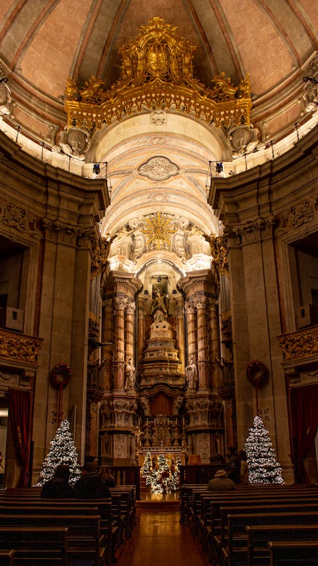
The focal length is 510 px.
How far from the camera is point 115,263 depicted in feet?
84.8

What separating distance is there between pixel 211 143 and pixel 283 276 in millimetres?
6196

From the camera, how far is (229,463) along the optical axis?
11.9 m

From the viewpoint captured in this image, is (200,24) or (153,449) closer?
(200,24)

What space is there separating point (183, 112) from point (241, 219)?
490 centimetres

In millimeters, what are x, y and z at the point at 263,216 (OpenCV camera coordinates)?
(2982, -1904, 14497)

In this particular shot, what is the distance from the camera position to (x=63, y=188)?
14620 mm

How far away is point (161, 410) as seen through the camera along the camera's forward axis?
79.4 feet

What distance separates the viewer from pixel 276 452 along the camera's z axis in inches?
482

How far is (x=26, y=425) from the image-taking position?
39.9 feet

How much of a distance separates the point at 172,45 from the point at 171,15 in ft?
5.27

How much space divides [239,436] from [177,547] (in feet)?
20.2

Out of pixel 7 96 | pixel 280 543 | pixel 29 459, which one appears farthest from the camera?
pixel 7 96

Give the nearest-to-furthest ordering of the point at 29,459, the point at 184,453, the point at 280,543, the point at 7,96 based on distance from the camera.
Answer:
the point at 280,543 → the point at 29,459 → the point at 7,96 → the point at 184,453

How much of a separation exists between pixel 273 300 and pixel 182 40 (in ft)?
28.2

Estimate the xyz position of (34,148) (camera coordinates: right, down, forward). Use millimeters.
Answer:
(-3660, -3952, 14994)

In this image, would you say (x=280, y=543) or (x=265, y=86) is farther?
(x=265, y=86)

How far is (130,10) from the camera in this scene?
16339 millimetres

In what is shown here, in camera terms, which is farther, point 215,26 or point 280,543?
point 215,26

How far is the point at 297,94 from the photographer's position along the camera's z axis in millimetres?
14861

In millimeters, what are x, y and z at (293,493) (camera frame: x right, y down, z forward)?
(1663, 2600, 6322)

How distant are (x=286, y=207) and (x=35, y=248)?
7.01m

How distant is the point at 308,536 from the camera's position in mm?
3485
